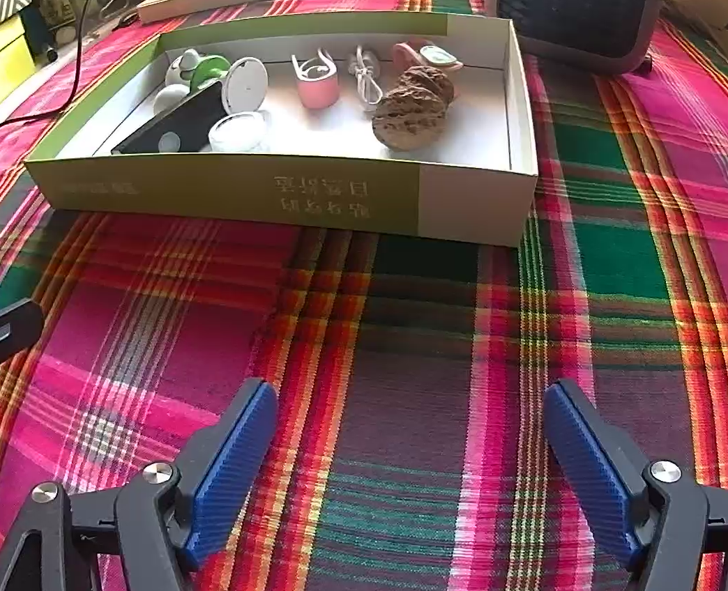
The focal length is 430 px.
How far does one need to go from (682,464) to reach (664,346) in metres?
0.042

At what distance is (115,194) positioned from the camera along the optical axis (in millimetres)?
168

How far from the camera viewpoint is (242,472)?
0.090 meters

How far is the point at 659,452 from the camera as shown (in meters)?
0.100

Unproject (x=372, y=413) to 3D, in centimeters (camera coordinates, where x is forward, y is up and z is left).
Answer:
(12.0, -3.4, -0.2)

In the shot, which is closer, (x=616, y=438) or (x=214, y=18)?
(x=616, y=438)

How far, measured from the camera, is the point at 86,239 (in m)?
0.174

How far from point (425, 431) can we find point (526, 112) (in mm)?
116

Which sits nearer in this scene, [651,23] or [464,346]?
[464,346]

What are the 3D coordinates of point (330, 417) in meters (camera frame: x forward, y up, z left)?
(0.120, -0.035, 0.010)

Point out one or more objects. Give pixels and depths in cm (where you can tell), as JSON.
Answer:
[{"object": "pink clip", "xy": [316, 86], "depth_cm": 19.9}, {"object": "shallow green-and-white cardboard box", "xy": [271, 191], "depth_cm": 14.8}, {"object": "small clear round jar", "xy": [236, 132]}]

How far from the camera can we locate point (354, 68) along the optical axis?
0.217 meters

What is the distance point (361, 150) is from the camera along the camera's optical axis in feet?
0.611

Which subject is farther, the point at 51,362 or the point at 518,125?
the point at 518,125

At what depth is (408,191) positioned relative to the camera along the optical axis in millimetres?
135

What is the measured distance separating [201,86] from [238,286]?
114 mm

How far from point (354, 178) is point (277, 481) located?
0.313ft

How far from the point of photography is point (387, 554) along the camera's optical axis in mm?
97
